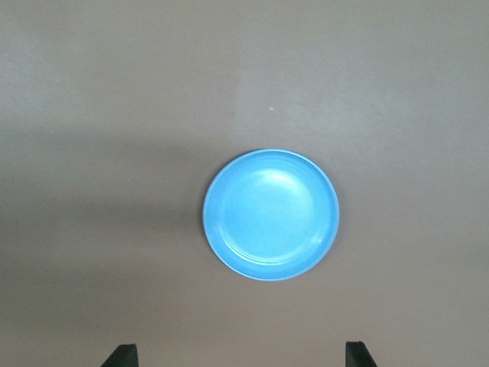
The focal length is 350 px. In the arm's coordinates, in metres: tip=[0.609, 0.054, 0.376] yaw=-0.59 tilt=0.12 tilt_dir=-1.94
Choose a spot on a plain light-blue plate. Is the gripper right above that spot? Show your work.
Plain light-blue plate: pixel (269, 208)
Where the gripper would land: (248, 201)
Error right in the image ≈ 0.032 m
Error up in the image ≈ -0.012 m
Image right, in the arm's axes = (cos(yaw), sin(yaw)) = (cos(-0.59), sin(-0.59)) = (0.831, -0.556)
Image up, in the arm's axes = (-sin(yaw), cos(yaw)) = (0.556, 0.831)
Move = error right · image right + error up · image up = 0.032 · (0.831, -0.556) + (-0.012) · (0.556, 0.831) = (0.020, -0.028) m
Target = tip + move = (0.609, 0.054) + (0.020, -0.028) = (0.629, 0.026) m
Length of the move = √(0.020² + (-0.028)²) = 0.034 m
Lined up (within 0.02 m)? 0.034 ≥ 0.02, so no
